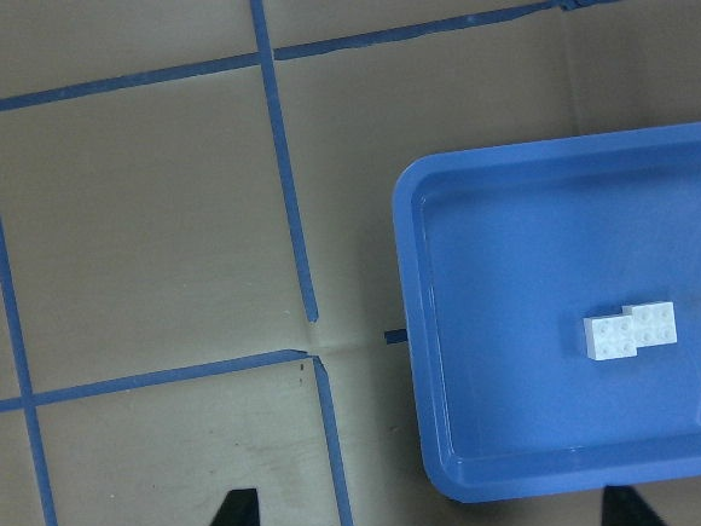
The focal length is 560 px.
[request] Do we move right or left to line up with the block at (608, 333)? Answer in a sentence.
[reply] The block at (608, 333) is positioned to the gripper's right.
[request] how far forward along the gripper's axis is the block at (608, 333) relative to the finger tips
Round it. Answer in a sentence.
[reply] Ignoring sideways offset, the block at (608, 333) is ahead of the fingertips along the approach axis by 11 in.
